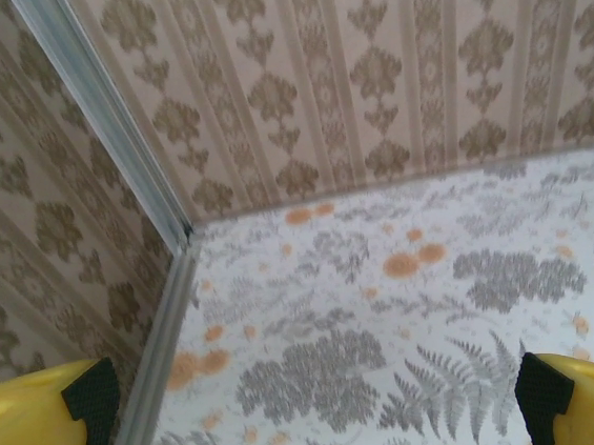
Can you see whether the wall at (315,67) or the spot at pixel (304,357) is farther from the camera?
the wall at (315,67)
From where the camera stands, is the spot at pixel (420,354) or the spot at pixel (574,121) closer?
the spot at pixel (420,354)
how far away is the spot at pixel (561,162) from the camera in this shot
approximately 551 millimeters
